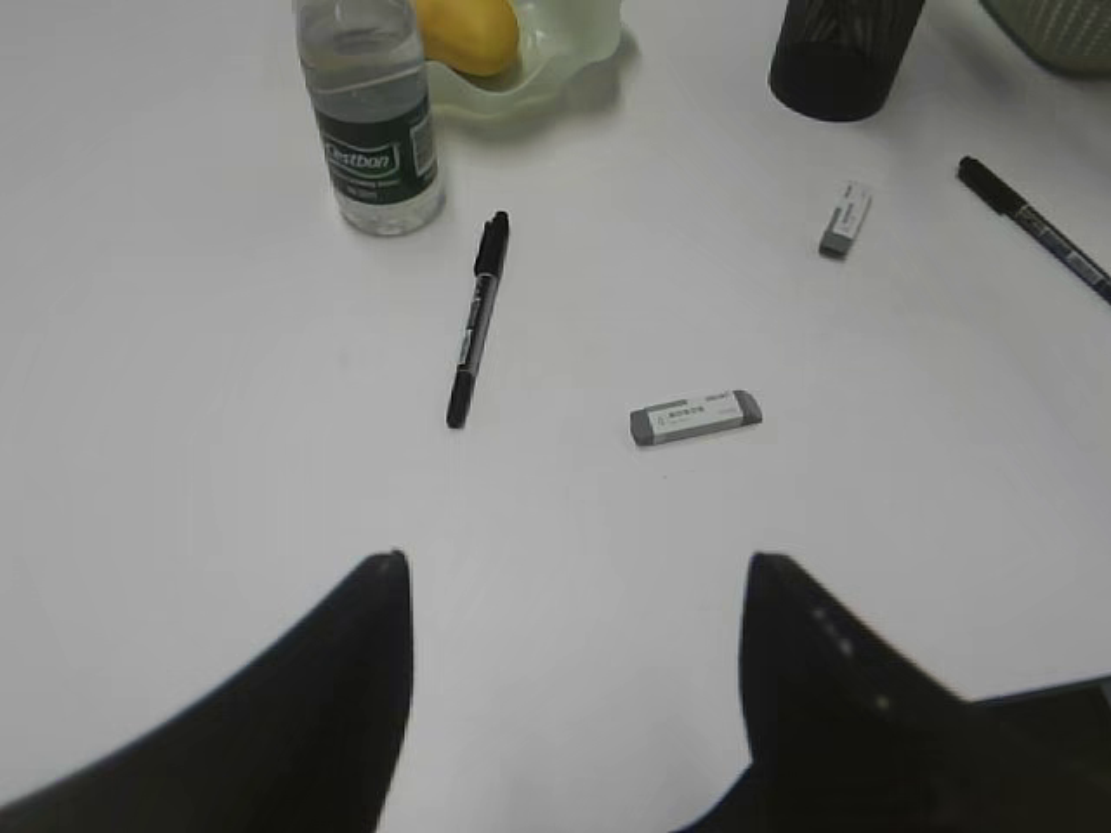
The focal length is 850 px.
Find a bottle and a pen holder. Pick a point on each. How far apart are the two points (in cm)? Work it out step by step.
Bottle: pixel (360, 47), depth: about 38.8 cm
Pen holder: pixel (839, 51), depth: about 51.6 cm
Gap across the image: about 26.2 cm
Depth gap = 51.6 - 38.8 = 12.8 cm
Distance = sqrt(gap across the image^2 + depth gap^2) = sqrt(26.2^2 + 12.8^2) = 29.2 cm
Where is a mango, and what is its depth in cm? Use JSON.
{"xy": [469, 35], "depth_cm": 51.4}
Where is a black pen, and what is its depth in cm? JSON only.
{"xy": [495, 238], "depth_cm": 46.7}
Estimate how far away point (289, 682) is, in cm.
8.3
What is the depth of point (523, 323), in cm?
44.6
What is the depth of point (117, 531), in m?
0.365
